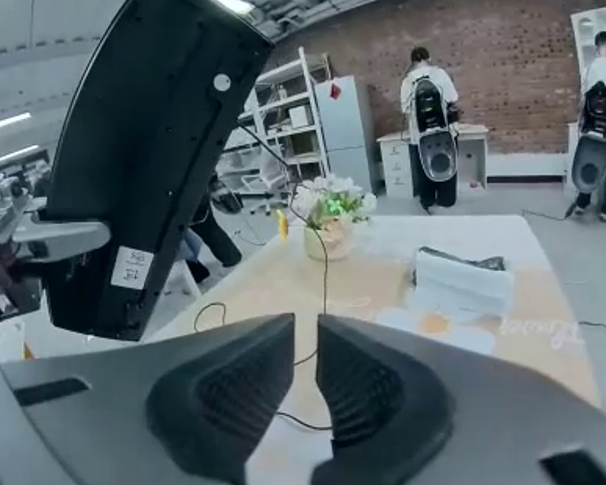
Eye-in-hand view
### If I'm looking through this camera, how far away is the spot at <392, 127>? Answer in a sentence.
The distance from the camera to the spot at <392, 127> is 2.82m.

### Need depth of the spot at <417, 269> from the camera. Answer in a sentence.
Measured from the camera, the spot at <417, 269> is 0.39m away.

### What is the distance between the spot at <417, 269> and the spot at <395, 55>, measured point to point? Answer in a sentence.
The Euclidean distance from the spot at <417, 269> to the spot at <395, 55> measures 3.18m.

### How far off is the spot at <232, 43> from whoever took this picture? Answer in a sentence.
In this image, the depth of the spot at <232, 43> is roughly 0.16m.

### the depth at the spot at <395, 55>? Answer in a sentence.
The spot at <395, 55> is at a depth of 2.28m.

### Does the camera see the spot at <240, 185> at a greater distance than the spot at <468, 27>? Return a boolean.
True

